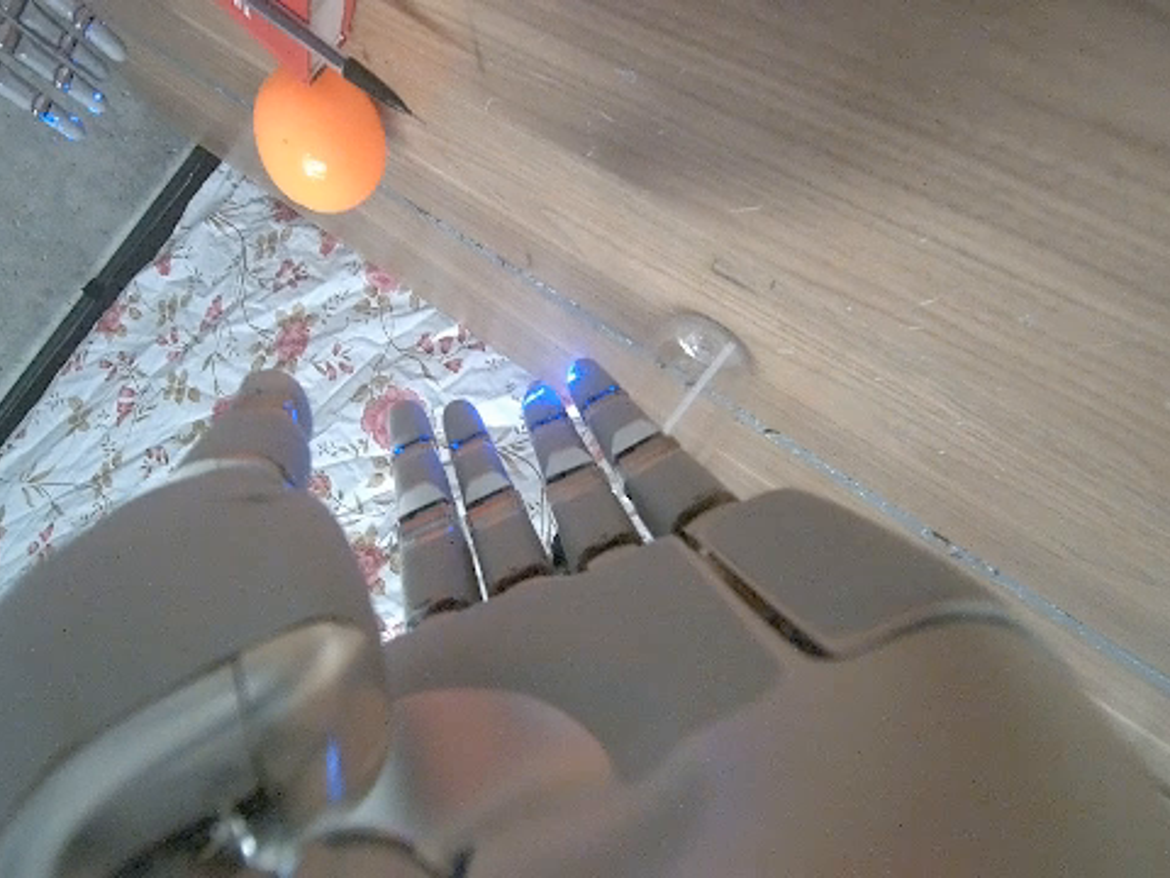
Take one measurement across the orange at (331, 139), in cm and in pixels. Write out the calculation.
Physical size: about 7.1 cm
Edge pixels: (257, 143), (384, 137)
Size in the image = sqrt((384 - 257)^2 + (143 - 137)^2) = 127 px
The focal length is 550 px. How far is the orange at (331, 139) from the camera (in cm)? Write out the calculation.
Distance = focal length * physical size / size in the image = 550 * 7.1 / 127 = 30.7 cm
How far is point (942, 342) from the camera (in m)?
0.199
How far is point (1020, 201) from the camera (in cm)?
14.2
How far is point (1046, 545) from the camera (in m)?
0.262
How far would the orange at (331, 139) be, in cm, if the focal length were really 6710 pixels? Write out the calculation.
Distance = focal length * physical size / size in the image = 6710 * 7.1 / 127 = 375.1 cm
